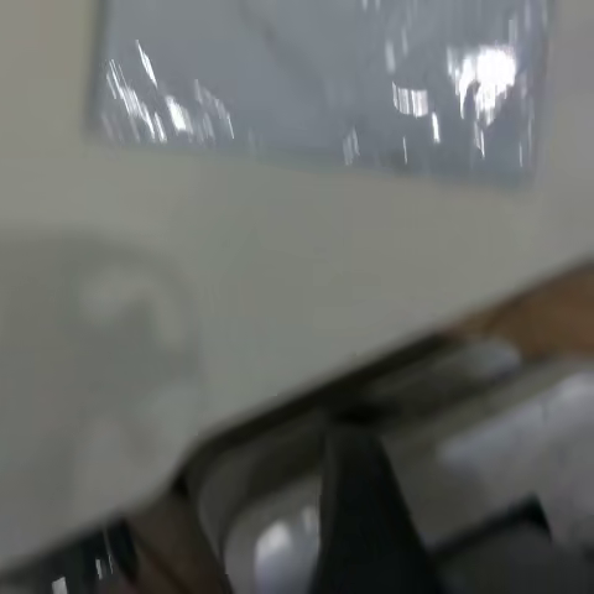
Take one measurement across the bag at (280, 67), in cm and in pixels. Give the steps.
Actual span ≈ 32.9 cm
Opposite edges: (94, 49), (542, 94)
Apparent span = √((542 - 94)² + (94 - 49)²) = 450 px
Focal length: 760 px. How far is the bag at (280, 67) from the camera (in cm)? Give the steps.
Distance from the camera = focal length × actual span / apparent span = 760 × 32.9 / 450 = 55.6 cm
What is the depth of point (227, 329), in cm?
51.3
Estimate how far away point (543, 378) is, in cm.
95.8
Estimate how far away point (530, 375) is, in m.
0.97
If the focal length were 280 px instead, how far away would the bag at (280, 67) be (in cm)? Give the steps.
Distance from the camera = focal length × actual span / apparent span = 280 × 32.9 / 450 = 20.5 cm
